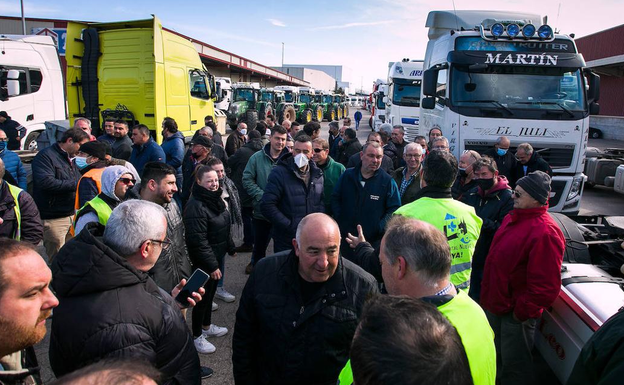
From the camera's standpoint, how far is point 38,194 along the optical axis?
511 centimetres

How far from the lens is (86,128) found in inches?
271

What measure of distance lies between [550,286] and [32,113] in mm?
14511

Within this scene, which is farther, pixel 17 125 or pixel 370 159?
pixel 17 125

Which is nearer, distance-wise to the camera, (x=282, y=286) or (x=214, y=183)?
(x=282, y=286)

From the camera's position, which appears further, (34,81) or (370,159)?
(34,81)

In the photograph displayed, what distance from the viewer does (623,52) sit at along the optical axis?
24818mm

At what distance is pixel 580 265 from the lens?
3.67m

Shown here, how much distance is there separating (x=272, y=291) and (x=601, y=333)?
1567 mm

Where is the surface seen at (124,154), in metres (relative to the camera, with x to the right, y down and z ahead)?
(-2.98, -0.61, 6.80)

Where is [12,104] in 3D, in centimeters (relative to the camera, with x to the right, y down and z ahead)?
(-845, -247, 1223)

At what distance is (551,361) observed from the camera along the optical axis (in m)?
3.28

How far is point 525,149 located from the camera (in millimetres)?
6288

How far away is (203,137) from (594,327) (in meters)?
4.85

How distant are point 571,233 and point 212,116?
1009 centimetres

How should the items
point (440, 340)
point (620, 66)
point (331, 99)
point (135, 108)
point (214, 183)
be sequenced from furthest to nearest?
point (331, 99), point (620, 66), point (135, 108), point (214, 183), point (440, 340)

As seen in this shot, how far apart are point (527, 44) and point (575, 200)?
2.82 m

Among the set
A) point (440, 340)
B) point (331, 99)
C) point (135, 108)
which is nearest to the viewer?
point (440, 340)

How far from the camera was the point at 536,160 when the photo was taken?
6.41 meters

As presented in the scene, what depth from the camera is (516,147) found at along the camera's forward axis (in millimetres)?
6811

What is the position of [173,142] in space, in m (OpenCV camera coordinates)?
(-2.37, -0.86, 7.26)

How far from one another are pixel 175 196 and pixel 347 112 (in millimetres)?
42659

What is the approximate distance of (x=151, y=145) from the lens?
6638 millimetres
